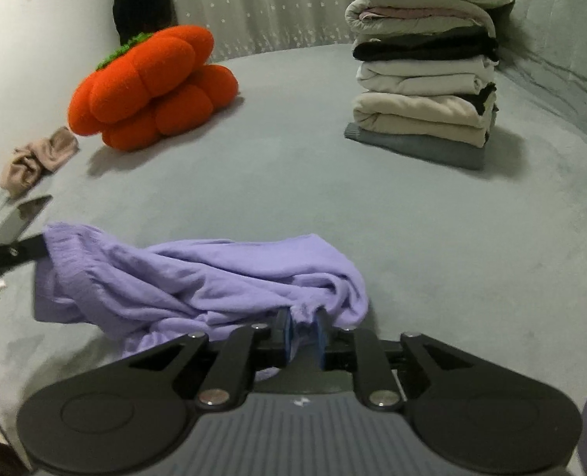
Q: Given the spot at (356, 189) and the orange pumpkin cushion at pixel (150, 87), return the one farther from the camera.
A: The orange pumpkin cushion at pixel (150, 87).
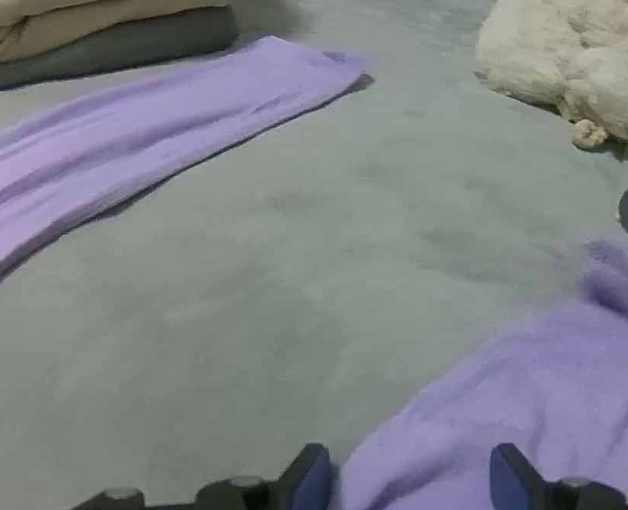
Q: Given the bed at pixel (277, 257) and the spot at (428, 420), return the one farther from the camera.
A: The bed at pixel (277, 257).
